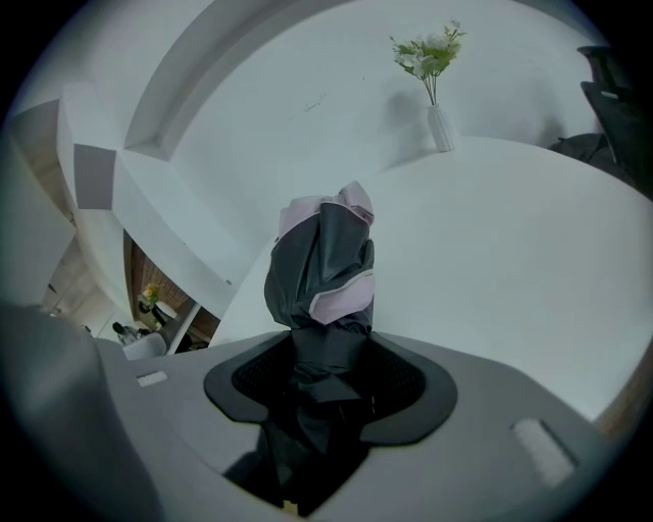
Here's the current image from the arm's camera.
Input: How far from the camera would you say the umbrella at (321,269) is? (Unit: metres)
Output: 0.099 metres.
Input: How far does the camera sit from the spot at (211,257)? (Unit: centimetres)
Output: It's roughly 52.8 centimetres from the lens.
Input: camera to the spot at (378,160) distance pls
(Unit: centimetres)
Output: The depth is 42.2 centimetres.
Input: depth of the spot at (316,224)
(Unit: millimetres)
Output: Its depth is about 108 millimetres.
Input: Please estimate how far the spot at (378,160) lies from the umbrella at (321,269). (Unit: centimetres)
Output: About 48.0 centimetres apart.
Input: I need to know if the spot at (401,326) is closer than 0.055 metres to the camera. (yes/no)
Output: No
